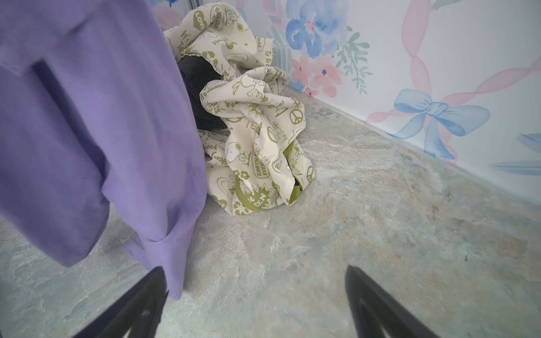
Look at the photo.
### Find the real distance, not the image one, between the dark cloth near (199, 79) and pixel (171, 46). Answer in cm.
About 6 cm.

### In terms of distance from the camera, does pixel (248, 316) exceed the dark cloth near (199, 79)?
No.

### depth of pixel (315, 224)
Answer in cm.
About 34 cm.

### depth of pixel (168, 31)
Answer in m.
About 0.33 m.

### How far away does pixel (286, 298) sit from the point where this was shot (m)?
About 0.29 m.

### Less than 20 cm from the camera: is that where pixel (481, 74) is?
No.

